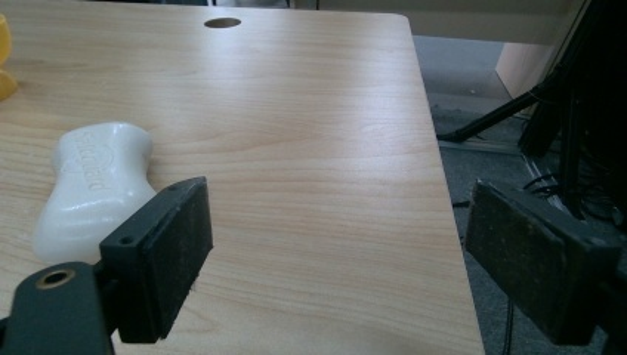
Q1. For the point at (235, 133) and the white waisted soap bar at (93, 190), which is farther from the camera?
A1. point at (235, 133)

Q2. For the point at (312, 330) and the point at (391, 201), which is farther from the camera?
A2. point at (391, 201)

Q3. For the point at (277, 289) and the point at (469, 122), which is farther from the camera?
A3. point at (469, 122)

Q4. What depth does the camera see the point at (201, 280) at? I need it in millimetres. Number only.
A4. 138

Q5. At what distance from the camera does the point at (192, 333) appear? I need it in millimetres. Number only.
A5. 122

Q6. Can you estimate how far the white waisted soap bar at (93, 190) is from the point at (235, 133)? I need it in millimetres. Number only.
A6. 102

